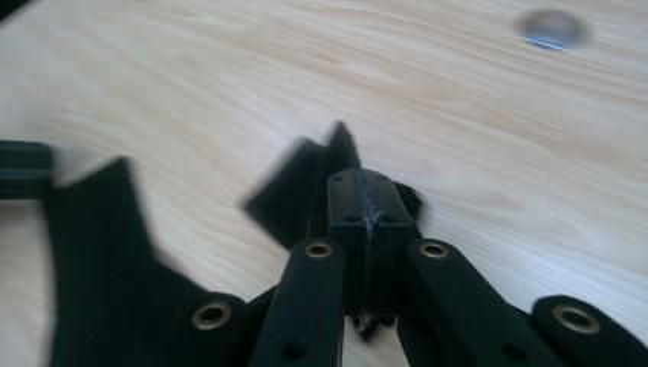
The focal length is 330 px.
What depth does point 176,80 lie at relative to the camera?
30.6 centimetres

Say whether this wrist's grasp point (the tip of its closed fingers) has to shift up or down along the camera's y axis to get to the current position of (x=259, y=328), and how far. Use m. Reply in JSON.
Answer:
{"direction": "down", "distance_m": 0.020}

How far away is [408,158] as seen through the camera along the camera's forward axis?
0.233 metres

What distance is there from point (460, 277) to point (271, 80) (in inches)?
10.19

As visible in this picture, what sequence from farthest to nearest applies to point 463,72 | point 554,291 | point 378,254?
point 463,72 > point 554,291 > point 378,254

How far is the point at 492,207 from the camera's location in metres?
0.208

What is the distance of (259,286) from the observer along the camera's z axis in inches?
8.12

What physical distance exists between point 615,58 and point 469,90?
108 mm

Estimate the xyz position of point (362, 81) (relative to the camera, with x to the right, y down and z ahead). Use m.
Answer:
(0.032, -0.083, 0.272)

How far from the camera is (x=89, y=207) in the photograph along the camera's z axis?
0.249 metres

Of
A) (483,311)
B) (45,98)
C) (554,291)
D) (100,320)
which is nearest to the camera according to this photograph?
(483,311)

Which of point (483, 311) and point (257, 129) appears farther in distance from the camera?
point (257, 129)

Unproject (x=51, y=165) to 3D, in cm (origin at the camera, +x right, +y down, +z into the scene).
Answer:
(-19.9, -1.3, 24.1)

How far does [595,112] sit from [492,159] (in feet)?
0.267

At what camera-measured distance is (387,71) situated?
27.4cm

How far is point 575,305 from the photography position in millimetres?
58

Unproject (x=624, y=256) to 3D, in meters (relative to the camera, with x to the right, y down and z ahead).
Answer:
(0.168, 0.041, 0.184)

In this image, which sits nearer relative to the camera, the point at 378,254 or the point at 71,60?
the point at 378,254

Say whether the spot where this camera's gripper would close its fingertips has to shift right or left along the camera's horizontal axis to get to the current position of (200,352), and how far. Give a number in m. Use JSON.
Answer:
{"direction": "left", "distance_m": 0.027}

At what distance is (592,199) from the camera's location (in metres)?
0.201

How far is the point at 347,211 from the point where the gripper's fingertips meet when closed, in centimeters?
2.7

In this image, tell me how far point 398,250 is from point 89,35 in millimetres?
431

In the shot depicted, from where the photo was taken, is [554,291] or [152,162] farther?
[152,162]

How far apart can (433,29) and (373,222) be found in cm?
26.6

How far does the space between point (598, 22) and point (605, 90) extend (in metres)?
0.073

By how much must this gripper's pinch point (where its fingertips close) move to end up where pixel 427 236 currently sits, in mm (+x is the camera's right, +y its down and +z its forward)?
(55, 26, 93)

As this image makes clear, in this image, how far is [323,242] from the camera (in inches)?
3.01
